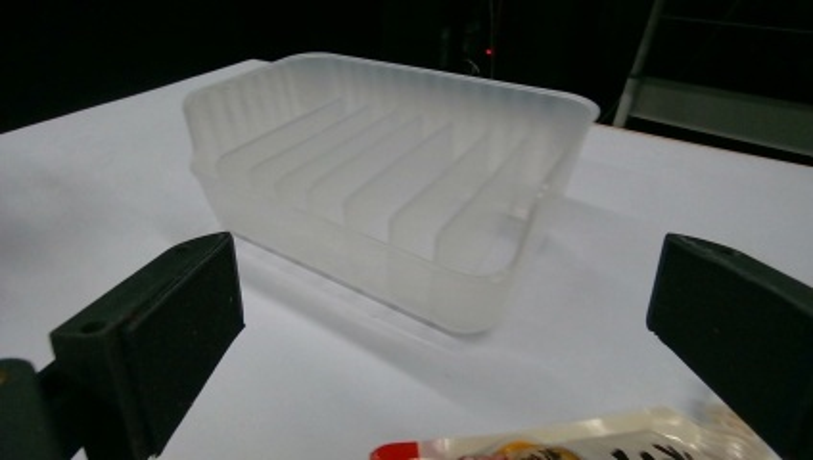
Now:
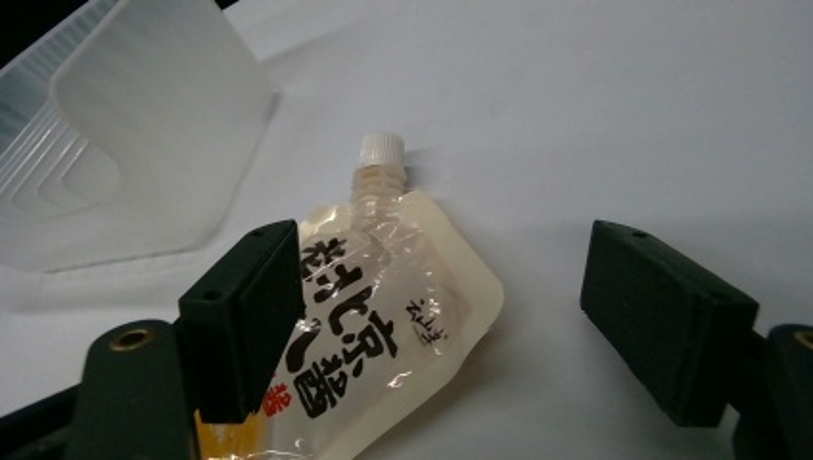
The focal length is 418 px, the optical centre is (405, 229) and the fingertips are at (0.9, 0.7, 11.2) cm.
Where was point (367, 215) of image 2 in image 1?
[731, 455]
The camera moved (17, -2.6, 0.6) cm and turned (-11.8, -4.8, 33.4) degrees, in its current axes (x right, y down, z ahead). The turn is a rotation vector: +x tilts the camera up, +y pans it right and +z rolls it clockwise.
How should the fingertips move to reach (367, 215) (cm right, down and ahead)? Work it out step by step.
Same point in image 1: (731, 455)
Lens distortion: small
Corrected for the turn = (731, 455) rotated by (11.8, 4.8, -33.4) degrees = (826, 144)
Parallax in x = 826 - 367 = 459 px
Pixels from centre = 826 - 405 = 421 px
Depth = (focal length * move right - pixels from centre * move ahead) / parallax = (418 * 17 - 421 * 0.6) / 459 = (7106 - 252.6) / 459 = 6853.4 / 459 = 14.9 cm
Right of the camera = (x - centre x) * depth / focal length = (367 - 405) * 14.9 / 418 = -1.4 cm
Down from the camera = (y - centre y) * depth / focal length = (215 - 229) * 14.9 / 418 = -0.5 cm
From the fingertips = (right, down, depth) - fingertips = (-1.4, -0.5, 14.9) - (0.9, 0.7, 11.2) = (-2.3, -1.2, 3.7) cm
Between the fingers? no
